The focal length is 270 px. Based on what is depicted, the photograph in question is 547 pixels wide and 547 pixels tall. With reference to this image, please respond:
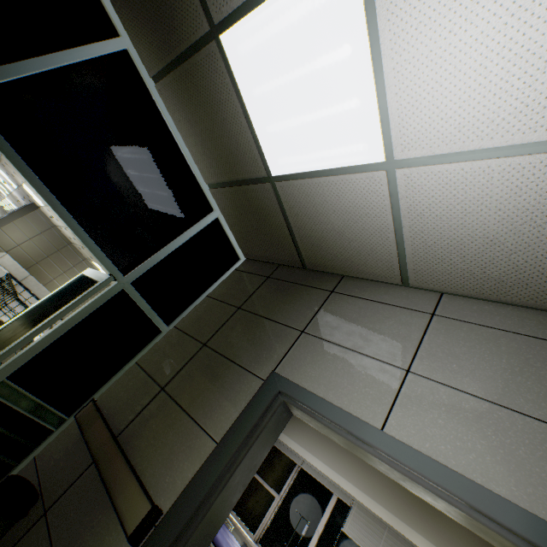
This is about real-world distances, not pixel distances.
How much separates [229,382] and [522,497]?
1.67 meters

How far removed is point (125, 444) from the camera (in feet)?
6.59

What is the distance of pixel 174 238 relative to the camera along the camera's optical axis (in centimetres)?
283

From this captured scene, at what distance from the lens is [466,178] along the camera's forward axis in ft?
4.71

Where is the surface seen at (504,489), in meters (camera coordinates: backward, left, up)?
(-1.14, -0.97, -0.90)

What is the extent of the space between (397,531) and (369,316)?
4958 mm

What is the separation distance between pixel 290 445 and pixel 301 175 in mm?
6402

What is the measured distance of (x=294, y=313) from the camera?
2.42 m

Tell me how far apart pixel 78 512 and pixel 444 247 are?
9.47 ft

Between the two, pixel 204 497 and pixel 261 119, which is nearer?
pixel 204 497

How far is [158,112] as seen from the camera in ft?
8.33

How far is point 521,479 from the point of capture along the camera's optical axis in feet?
3.77

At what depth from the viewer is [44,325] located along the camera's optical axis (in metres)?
2.13

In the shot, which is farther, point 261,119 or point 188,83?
point 188,83

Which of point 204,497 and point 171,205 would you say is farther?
point 171,205

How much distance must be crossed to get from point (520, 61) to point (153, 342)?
3.20 meters

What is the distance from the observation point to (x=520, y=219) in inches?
55.4

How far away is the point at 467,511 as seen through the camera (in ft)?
3.71

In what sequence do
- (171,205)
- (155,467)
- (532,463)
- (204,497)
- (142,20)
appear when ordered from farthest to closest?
(171,205)
(142,20)
(155,467)
(204,497)
(532,463)

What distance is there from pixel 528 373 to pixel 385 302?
0.89 m

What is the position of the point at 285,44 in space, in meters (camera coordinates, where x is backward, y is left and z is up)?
(-1.55, -0.07, 1.30)

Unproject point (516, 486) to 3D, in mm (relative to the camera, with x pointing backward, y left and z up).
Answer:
(-1137, -1011, -886)

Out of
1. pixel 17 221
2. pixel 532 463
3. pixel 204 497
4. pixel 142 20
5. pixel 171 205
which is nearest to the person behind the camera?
pixel 532 463
